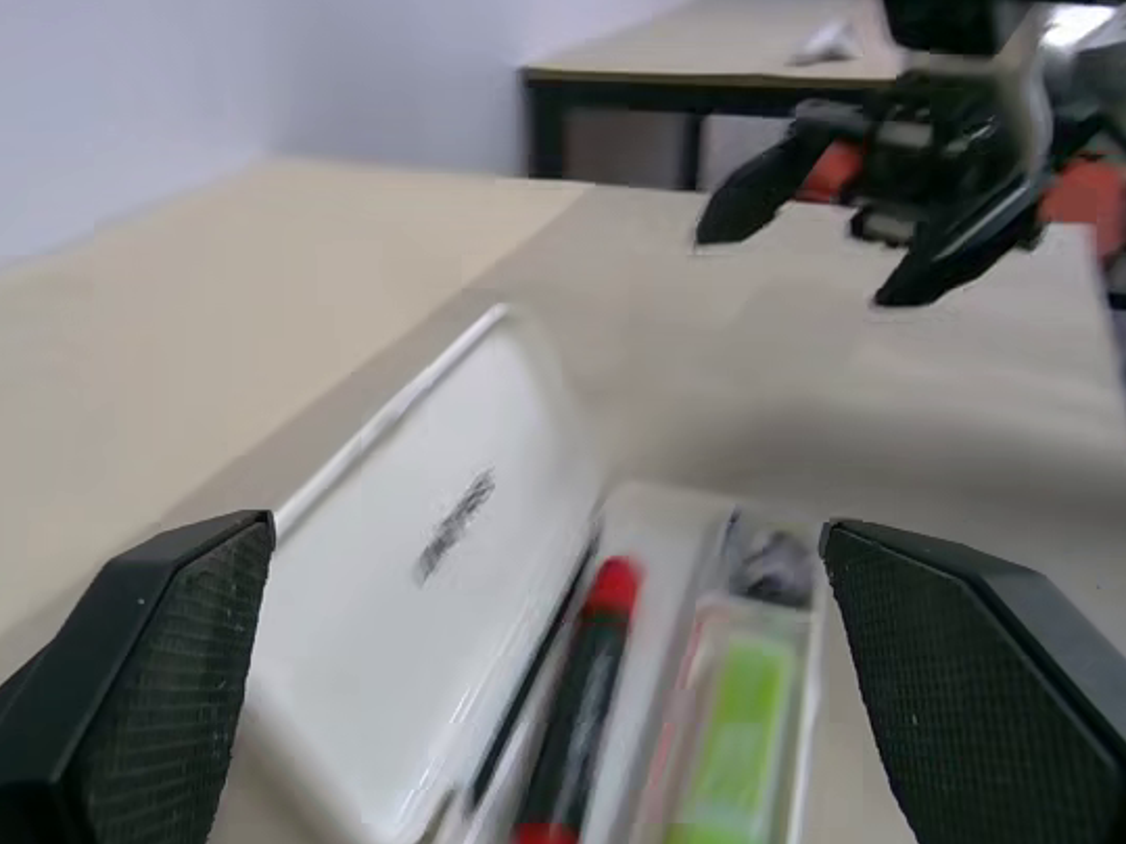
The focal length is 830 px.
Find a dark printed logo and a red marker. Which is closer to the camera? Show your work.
Dark printed logo: at (456, 525), depth ≈ 25.1 cm
Red marker: at (552, 811), depth ≈ 20.9 cm
Compare the depths: 20.9 < 25.1
Closer to the camera: red marker
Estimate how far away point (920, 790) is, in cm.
8.0
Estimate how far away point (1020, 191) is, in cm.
28.2
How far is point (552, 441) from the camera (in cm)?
30.7
